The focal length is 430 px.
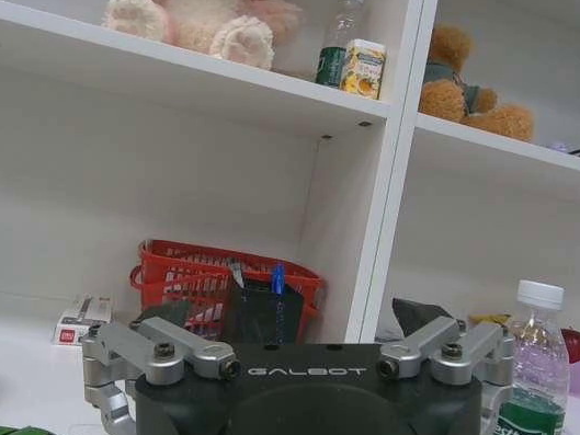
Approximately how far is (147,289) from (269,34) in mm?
331

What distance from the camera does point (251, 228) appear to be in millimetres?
716

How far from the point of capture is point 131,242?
0.663m

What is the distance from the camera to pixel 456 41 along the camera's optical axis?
0.671 m

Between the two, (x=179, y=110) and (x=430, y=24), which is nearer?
(x=430, y=24)

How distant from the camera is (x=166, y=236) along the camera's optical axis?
2.223 ft

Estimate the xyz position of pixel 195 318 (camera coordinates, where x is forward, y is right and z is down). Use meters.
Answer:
(0.531, -0.117, 0.125)

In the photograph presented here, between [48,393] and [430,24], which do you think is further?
[430,24]

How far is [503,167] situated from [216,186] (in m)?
0.449

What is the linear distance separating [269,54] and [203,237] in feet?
1.063

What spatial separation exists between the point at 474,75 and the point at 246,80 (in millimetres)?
548

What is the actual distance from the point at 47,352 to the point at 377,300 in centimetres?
37.6

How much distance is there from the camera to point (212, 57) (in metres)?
0.449

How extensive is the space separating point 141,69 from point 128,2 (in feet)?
0.232

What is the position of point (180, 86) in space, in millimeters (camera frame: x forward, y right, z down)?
(524, -137, -164)

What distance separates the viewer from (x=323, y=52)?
595 mm

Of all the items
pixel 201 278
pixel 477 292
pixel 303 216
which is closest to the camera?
pixel 201 278

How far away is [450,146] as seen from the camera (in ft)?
1.931

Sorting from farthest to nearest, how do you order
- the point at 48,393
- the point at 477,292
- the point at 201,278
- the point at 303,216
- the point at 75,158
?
the point at 477,292, the point at 303,216, the point at 75,158, the point at 201,278, the point at 48,393

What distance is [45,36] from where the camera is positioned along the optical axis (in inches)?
16.65

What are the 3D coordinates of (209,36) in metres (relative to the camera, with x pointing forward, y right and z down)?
(0.531, -0.101, -0.229)

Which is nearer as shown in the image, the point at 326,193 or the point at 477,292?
the point at 326,193

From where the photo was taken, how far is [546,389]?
339mm
